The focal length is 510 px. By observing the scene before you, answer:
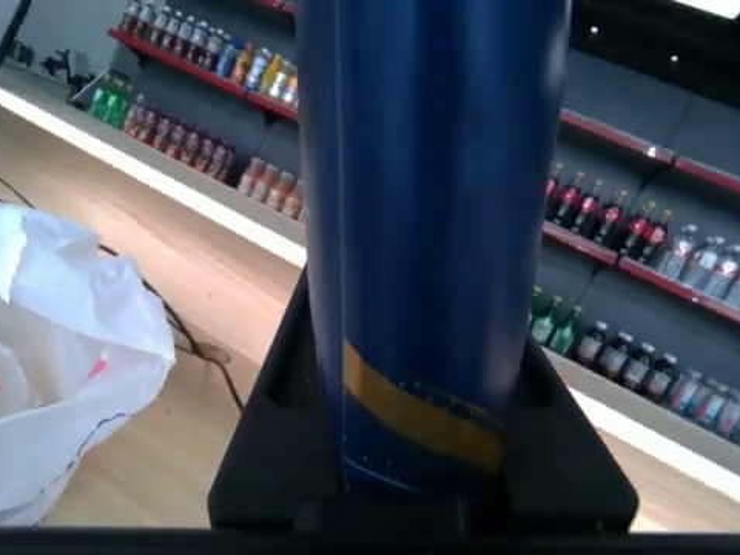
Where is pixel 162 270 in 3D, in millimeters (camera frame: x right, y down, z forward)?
(-263, -8, 622)

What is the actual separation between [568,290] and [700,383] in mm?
549

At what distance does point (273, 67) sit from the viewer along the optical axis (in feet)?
6.740

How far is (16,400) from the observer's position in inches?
11.93

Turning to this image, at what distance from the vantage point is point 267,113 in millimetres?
2244

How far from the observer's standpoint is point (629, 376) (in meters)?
1.767

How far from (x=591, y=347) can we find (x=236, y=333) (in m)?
1.570

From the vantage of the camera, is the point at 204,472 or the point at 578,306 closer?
the point at 204,472

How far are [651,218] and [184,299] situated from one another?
1.743 meters

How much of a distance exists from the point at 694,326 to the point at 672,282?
0.934ft

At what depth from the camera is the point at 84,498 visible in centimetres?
32.8

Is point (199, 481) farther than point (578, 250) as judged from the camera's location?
No

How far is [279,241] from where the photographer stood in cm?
54.6

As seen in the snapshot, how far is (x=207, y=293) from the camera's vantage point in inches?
24.11

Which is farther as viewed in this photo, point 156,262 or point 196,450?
point 156,262

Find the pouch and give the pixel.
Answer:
[429, 232]

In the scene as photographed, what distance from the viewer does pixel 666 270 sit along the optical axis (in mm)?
1771

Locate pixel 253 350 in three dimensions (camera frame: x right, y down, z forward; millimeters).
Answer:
(-144, 91, 607)
